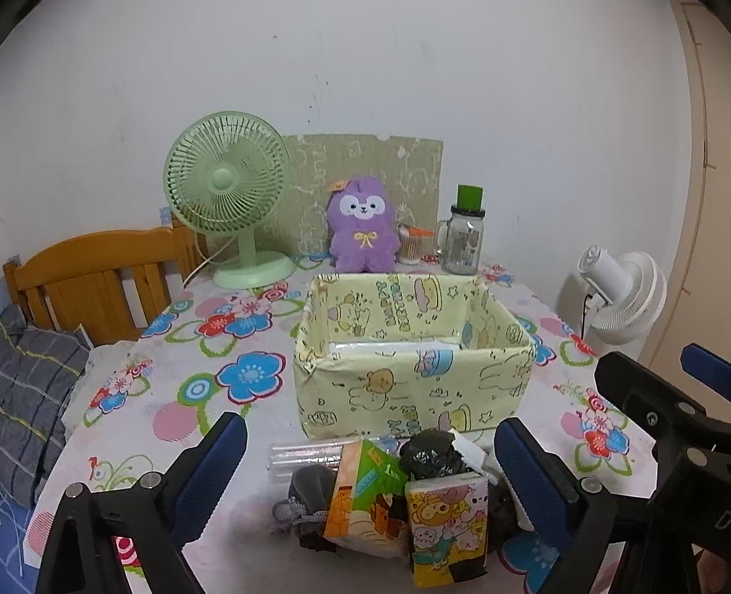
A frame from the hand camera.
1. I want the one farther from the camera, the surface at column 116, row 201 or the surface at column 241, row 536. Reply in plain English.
The surface at column 116, row 201 sits farther back.
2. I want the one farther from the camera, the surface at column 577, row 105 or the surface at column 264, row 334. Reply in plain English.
The surface at column 577, row 105 sits farther back.
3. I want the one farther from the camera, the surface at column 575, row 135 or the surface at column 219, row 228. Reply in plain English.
The surface at column 575, row 135 sits farther back.
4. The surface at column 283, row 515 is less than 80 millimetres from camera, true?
nope
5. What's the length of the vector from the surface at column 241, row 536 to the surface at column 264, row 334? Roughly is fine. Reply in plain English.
Roughly 284 millimetres in a straight line.
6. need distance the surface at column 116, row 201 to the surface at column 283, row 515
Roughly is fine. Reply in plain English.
Around 837 millimetres.
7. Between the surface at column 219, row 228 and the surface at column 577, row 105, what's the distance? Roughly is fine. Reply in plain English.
Approximately 943 millimetres.
